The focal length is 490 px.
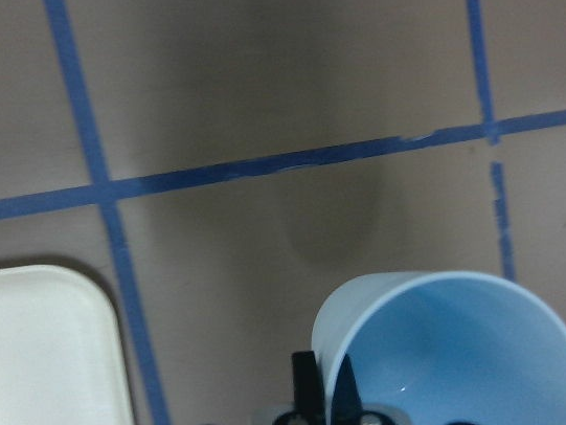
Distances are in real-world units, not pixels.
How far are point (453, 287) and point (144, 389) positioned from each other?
18.6 cm

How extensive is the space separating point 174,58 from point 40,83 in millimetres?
68

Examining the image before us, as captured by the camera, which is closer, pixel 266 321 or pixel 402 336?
pixel 402 336

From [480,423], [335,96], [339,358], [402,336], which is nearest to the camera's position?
[339,358]

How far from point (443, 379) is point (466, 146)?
166mm

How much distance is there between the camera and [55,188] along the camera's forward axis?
25.0 cm

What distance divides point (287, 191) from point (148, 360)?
0.12m

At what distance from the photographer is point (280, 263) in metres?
0.29

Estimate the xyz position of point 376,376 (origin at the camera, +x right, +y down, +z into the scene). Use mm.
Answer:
(40, 71, 210)

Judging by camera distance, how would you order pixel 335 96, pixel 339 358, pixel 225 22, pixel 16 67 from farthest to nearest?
pixel 335 96 > pixel 225 22 > pixel 16 67 > pixel 339 358

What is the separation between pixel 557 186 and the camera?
329 millimetres

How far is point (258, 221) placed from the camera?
280mm

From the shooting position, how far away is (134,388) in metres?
0.27

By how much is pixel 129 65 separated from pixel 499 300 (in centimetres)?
20.6

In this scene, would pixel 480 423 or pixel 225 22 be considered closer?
pixel 480 423

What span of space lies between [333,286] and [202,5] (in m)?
0.18

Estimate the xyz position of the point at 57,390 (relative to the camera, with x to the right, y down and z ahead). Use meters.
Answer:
(-0.121, 0.096, 0.261)

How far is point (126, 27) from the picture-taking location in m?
0.25

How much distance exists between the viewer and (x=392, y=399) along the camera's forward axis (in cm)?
20.8

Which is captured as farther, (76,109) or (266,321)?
(266,321)

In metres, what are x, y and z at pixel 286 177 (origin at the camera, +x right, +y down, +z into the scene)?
(0.002, -0.020, 0.280)

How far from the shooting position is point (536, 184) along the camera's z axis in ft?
1.06

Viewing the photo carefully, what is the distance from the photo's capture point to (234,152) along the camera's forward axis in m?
0.27
